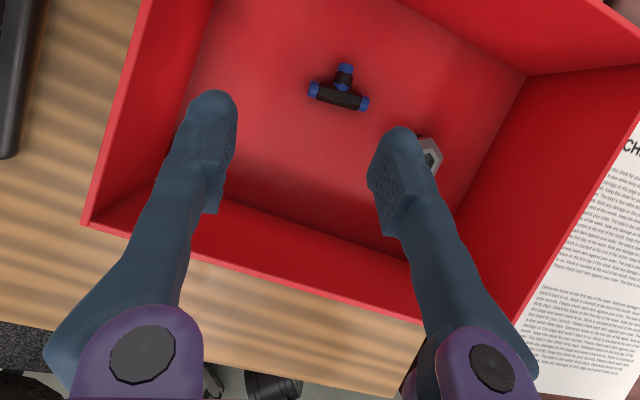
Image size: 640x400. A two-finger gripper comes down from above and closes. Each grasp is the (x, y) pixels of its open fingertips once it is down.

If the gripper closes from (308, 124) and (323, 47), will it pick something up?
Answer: Yes

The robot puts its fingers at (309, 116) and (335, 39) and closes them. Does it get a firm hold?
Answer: Yes

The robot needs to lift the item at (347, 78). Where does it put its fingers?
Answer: [[331, 119], [349, 49]]

